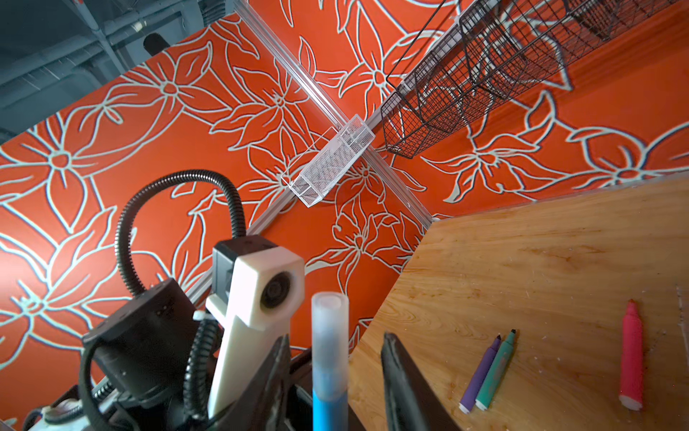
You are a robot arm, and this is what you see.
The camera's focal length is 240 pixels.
**Question:** Coming at the purple pen at pixel [467, 401] from the side nearest the gripper: is that from the left or right in the image?
**Answer:** left

**Question:** Suppose the lens faces north horizontally: is the green pen at pixel [493, 376] more to the west or east of the image centre?
**Answer:** east

